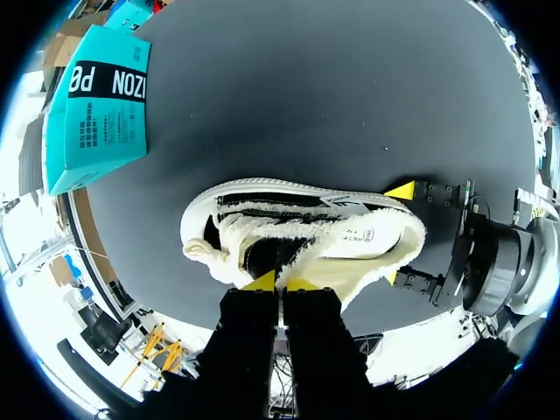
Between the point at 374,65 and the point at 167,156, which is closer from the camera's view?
the point at 374,65

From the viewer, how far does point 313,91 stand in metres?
0.166

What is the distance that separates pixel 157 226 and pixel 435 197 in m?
0.382

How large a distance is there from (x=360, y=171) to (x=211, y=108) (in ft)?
0.616

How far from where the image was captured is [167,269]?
0.282 metres

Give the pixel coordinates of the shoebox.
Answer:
(97, 108)

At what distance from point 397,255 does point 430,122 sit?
0.525 feet

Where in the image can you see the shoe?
(297,231)

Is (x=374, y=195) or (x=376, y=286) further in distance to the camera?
(x=376, y=286)

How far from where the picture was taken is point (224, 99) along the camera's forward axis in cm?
18.4

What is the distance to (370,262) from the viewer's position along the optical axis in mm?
168

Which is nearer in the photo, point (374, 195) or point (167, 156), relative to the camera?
point (374, 195)

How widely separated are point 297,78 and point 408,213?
0.177 metres

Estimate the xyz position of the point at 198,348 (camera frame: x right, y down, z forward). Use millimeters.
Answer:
(-1180, 2014, 1830)

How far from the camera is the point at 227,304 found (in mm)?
77

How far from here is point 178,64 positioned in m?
0.177

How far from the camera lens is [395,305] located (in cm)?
22.2

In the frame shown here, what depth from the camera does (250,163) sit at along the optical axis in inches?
7.91

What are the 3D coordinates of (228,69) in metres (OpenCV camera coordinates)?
(-0.064, -0.165, 0.172)
